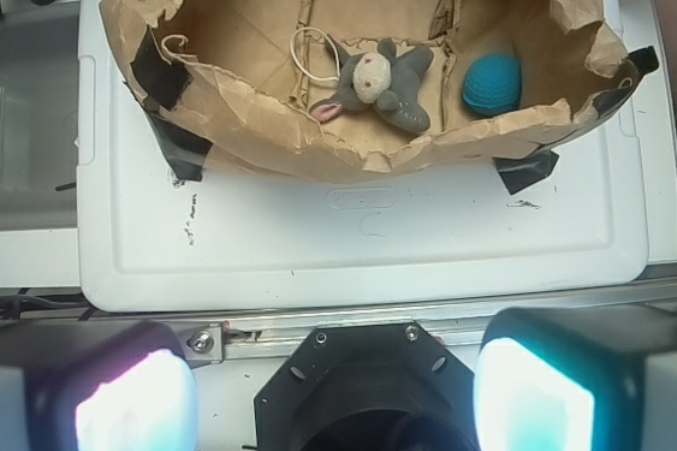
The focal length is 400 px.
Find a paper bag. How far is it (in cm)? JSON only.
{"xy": [255, 130], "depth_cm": 15.9}
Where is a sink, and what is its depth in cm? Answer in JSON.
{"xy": [13, 130], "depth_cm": 36.9}
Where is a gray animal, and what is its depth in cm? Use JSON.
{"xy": [381, 83], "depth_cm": 24.8}
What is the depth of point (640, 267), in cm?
27.2
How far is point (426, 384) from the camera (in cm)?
24.2
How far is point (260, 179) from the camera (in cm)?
28.2
